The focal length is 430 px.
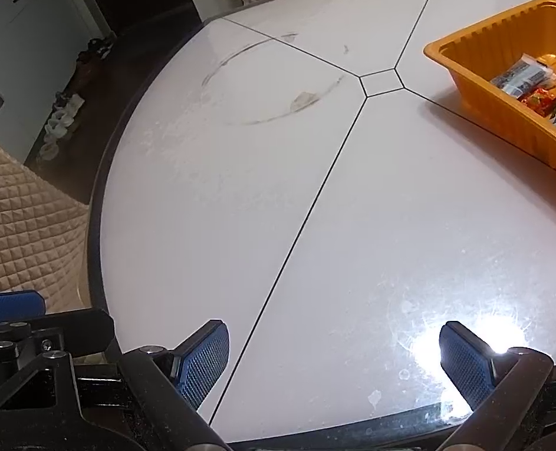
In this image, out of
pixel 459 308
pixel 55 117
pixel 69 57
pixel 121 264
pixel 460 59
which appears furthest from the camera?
pixel 69 57

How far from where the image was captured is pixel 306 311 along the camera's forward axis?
1.132 ft

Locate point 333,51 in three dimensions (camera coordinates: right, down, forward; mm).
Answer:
(71, -237, 564)

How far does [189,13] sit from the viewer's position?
111.81 inches

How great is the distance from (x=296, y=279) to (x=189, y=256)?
0.116m

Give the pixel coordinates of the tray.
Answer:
(459,66)

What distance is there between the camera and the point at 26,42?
86.43 inches

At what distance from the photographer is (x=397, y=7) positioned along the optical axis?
23.62 inches

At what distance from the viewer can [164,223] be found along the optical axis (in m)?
0.461

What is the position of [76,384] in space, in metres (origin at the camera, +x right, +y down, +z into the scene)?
(-0.043, 0.033, 0.082)

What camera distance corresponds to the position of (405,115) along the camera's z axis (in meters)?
0.444

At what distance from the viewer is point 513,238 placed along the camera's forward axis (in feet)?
1.046

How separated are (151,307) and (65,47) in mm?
2897

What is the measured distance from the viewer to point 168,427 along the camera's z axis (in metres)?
0.065

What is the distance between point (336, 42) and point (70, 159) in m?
1.949

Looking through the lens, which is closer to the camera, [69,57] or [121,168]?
[121,168]

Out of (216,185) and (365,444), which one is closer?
(365,444)

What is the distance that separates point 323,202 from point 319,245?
4.7cm

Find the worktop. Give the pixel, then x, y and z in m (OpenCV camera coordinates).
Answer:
(276, 146), at (-0.002, -0.086, 0.477)
